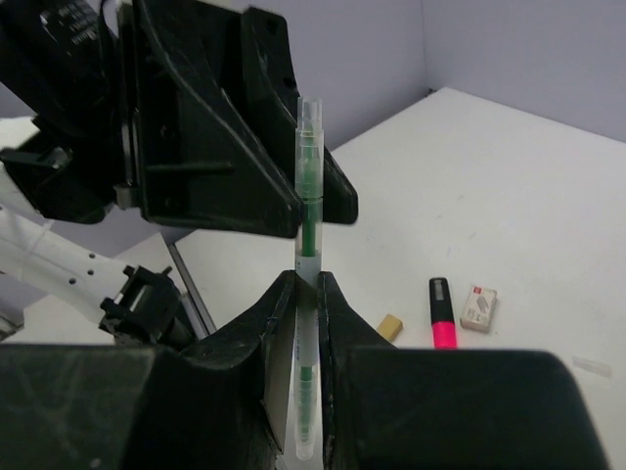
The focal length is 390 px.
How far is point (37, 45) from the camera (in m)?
0.161
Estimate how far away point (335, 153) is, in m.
0.810
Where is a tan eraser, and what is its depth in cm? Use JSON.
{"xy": [389, 327], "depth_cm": 47.7}
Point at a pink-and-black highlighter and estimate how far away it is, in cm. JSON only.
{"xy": [442, 317], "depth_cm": 46.5}
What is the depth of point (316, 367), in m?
0.158
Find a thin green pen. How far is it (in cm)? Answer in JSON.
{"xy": [309, 134], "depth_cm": 14.1}
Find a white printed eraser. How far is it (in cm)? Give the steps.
Pixel: (476, 313)
Edge pixels: (473, 329), (483, 288)
Size in the image = √((483 - 473)² + (329 - 288)²) = 42 px
Physical size ≈ 5.3 cm
Depth = focal length · physical size / size in the image = 390 · 5.3 / 42 = 49.2 cm
